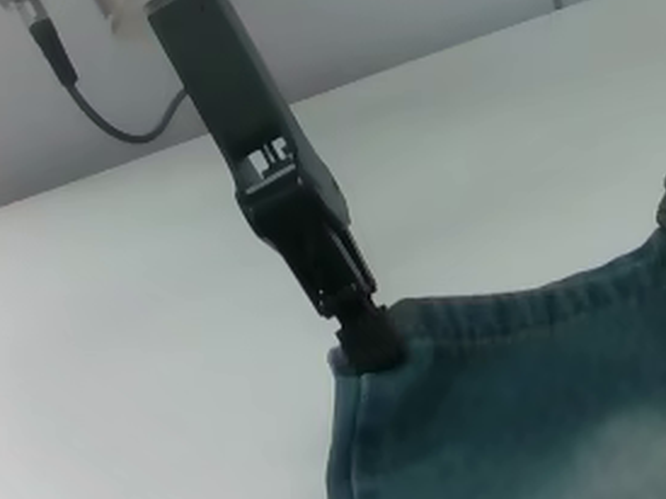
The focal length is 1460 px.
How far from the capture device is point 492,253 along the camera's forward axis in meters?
0.605

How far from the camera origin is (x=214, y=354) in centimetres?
60.3

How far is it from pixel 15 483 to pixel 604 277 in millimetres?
234

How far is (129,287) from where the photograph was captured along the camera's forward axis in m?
0.690

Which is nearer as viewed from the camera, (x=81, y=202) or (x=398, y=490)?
(x=398, y=490)

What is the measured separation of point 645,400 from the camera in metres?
0.483

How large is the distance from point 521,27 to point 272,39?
5.66 inches

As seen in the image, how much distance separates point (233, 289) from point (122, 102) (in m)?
0.219

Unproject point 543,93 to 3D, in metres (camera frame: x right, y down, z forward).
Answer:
(0.107, -0.079, 0.738)

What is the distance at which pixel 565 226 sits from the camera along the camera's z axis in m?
0.604

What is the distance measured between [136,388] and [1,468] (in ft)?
0.198

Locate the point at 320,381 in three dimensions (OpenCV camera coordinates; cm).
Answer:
(-0.5, 5.0, 55.9)

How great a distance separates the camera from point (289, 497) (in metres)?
0.498

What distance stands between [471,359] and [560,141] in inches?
7.28

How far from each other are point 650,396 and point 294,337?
0.163 metres

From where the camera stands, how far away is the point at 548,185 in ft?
2.110

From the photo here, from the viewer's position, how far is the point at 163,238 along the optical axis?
72.6cm

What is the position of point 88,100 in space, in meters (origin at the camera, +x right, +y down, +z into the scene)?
(-0.137, -0.084, 0.825)

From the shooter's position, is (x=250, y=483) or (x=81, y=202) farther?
(x=81, y=202)

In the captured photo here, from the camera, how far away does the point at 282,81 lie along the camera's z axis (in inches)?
33.01
